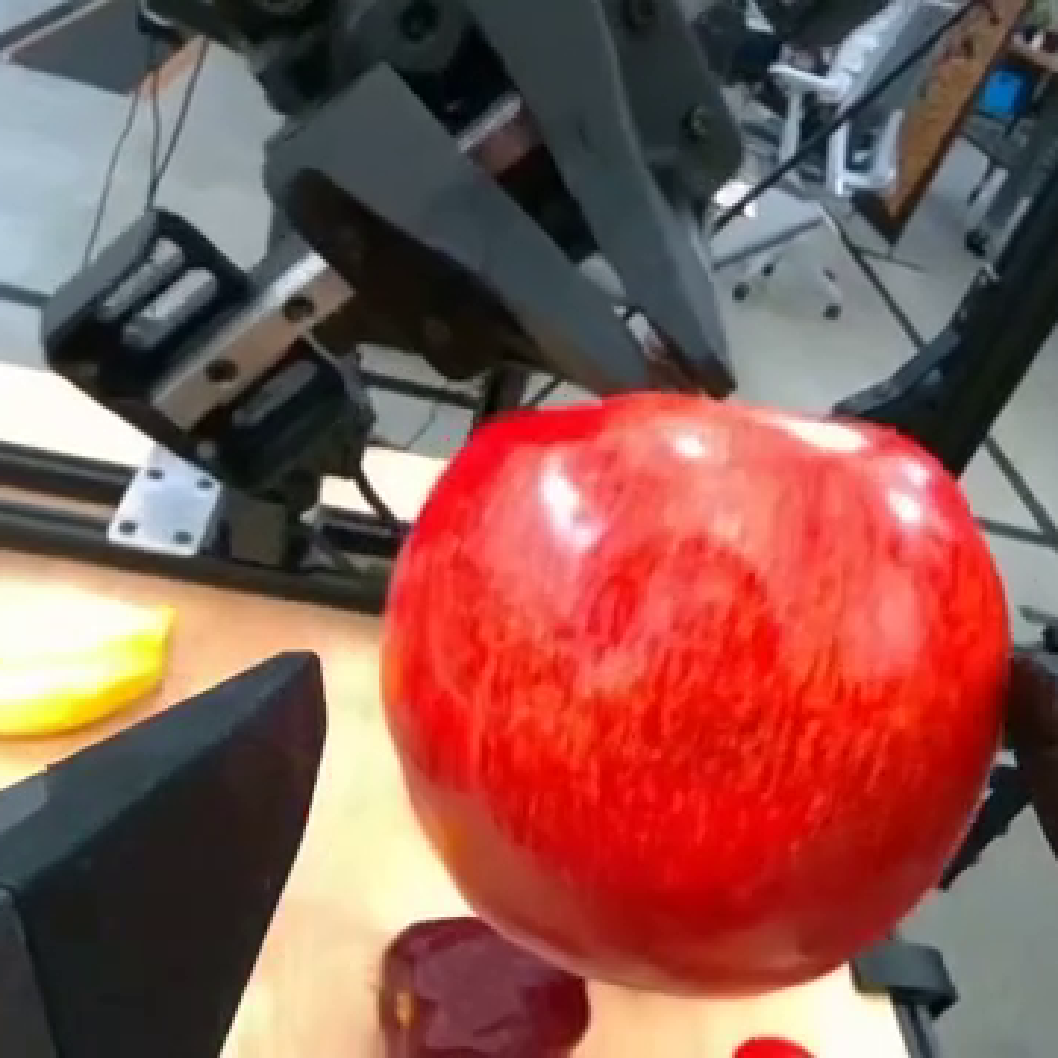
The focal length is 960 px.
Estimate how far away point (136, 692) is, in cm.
47.0
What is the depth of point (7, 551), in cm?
53.2
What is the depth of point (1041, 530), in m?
2.80
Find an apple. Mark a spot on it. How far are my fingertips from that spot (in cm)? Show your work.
Where the fingertips would meet: pixel (663, 704), depth ≈ 11.0 cm
Apple: pixel (700, 692), depth ≈ 8.8 cm
Forward = object depth − fingertip depth = 8.8 − 11.0 = -2.2 cm
Right of the fingertips ≈ 0.2 cm
Down from the fingertips ≈ -0.5 cm
Straight-line distance = √(forward² + right² + down²) = √((-2.2)² + 0.2² + (-0.5)²) = 2.3 cm
